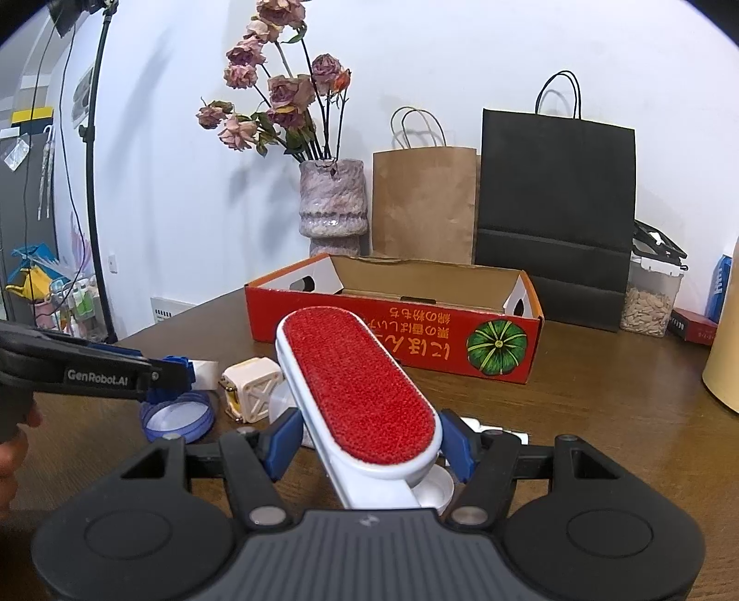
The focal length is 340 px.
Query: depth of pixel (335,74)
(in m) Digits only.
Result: 0.420
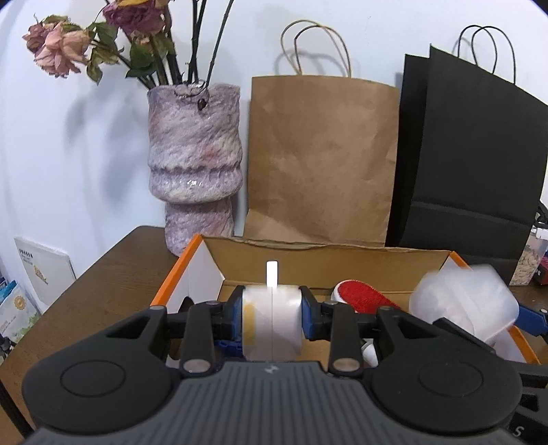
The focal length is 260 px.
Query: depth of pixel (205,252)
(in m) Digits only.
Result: 0.280
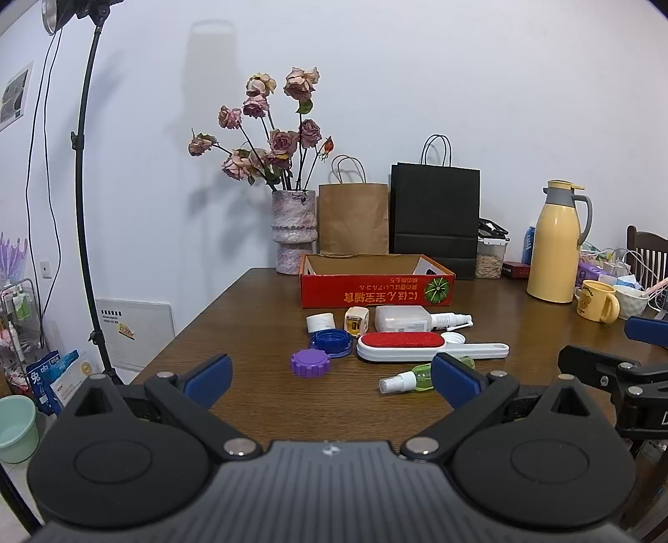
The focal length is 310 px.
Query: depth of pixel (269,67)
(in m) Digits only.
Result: 0.826
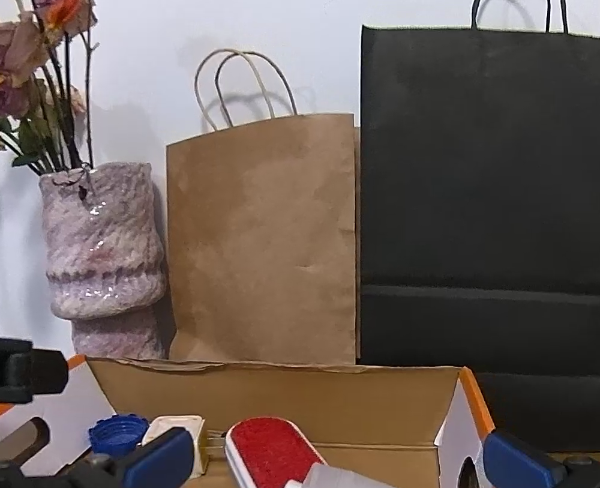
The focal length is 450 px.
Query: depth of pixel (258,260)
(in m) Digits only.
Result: 0.388
